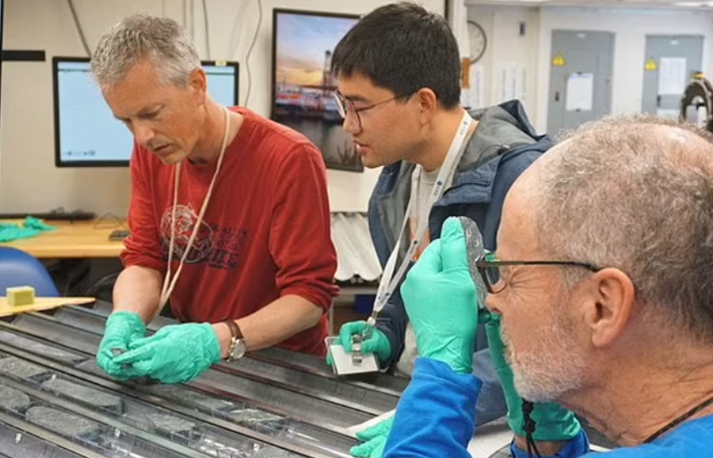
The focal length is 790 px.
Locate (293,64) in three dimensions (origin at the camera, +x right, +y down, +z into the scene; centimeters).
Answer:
(-29, -76, 369)

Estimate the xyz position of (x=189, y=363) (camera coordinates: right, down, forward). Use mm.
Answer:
(-313, 252, 1488)

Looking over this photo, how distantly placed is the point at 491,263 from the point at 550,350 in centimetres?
12

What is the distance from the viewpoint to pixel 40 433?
50.1 inches

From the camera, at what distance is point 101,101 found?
3.51 metres

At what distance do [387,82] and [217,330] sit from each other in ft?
1.93

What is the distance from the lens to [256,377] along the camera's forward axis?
5.02 feet

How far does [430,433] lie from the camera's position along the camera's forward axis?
95cm

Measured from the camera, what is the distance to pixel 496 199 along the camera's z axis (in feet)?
4.61

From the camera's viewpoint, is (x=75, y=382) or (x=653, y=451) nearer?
(x=653, y=451)

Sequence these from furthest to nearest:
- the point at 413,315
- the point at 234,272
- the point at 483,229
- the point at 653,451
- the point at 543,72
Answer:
the point at 543,72, the point at 234,272, the point at 483,229, the point at 413,315, the point at 653,451

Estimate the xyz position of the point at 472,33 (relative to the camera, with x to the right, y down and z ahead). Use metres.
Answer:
(1.18, -1.99, 8.11)

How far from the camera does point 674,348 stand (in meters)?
0.79

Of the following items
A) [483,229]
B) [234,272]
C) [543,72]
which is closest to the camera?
[483,229]

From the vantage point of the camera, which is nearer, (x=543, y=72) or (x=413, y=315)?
(x=413, y=315)

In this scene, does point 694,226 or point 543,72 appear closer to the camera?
point 694,226

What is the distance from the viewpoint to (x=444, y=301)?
1086mm

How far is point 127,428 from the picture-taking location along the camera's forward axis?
51.1 inches

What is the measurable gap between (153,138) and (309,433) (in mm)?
768

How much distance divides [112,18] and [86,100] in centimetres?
42

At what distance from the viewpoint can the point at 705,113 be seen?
484cm

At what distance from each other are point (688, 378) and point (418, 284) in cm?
42

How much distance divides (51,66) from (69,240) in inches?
32.9
